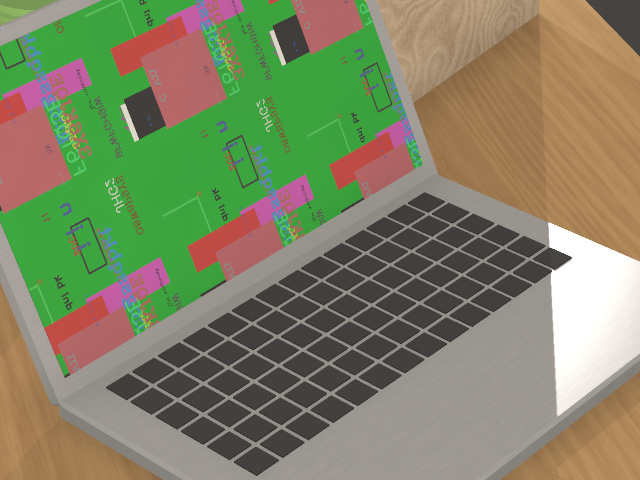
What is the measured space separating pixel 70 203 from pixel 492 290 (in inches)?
9.63

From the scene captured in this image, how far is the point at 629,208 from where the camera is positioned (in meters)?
1.22

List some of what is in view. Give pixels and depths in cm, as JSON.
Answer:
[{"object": "laptop", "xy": [280, 253], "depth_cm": 115.2}]

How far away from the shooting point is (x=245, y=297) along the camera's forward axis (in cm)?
112.6

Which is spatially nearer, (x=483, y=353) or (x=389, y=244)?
(x=483, y=353)

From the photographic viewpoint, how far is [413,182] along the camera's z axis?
1.23 meters

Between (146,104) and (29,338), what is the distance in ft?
0.49

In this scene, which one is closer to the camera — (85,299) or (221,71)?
(85,299)

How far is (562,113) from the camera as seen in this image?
1.32 meters

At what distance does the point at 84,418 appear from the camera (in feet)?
3.40

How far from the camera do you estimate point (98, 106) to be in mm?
1073

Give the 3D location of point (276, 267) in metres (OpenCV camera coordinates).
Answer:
(-0.025, 0.016, 1.150)

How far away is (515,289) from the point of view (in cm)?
112.6

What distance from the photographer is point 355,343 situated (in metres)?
1.09

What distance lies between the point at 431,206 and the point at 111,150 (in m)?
0.22

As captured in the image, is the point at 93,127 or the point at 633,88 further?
the point at 633,88

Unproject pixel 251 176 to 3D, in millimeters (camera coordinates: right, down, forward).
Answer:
(-39, -36, 1140)

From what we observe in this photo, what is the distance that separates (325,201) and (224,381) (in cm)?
16.3
